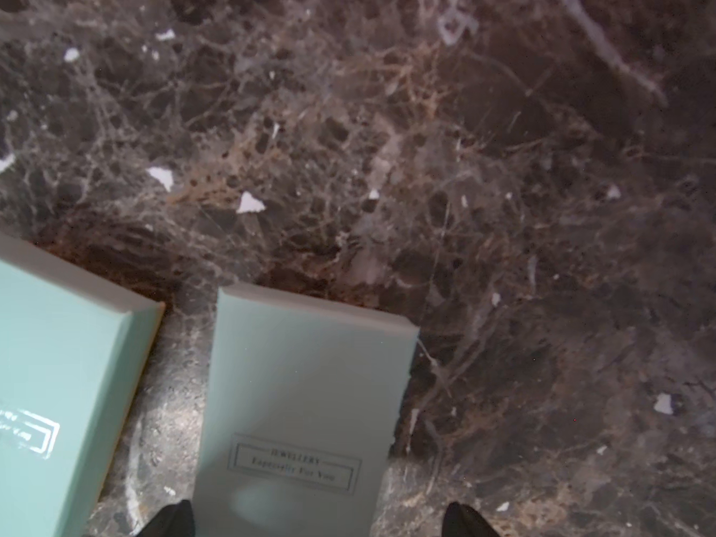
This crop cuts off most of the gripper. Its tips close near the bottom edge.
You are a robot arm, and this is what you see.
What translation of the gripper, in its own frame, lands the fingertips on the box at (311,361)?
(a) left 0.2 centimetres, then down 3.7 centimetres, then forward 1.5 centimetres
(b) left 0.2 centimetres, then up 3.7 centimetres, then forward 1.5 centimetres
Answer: b
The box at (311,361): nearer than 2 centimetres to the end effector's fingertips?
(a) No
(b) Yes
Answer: a
